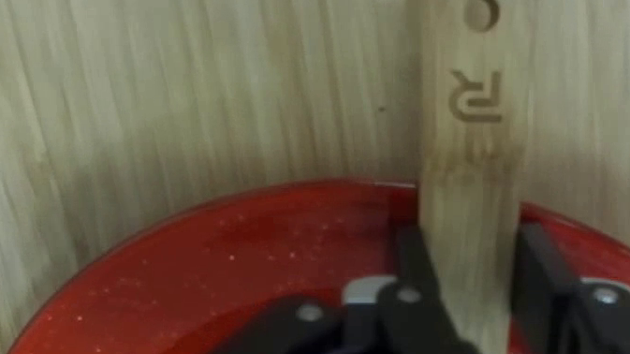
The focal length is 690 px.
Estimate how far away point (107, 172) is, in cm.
20.7
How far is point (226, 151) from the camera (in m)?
0.201
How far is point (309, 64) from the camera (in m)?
0.191
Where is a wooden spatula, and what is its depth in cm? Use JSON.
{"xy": [470, 190], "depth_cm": 15.6}
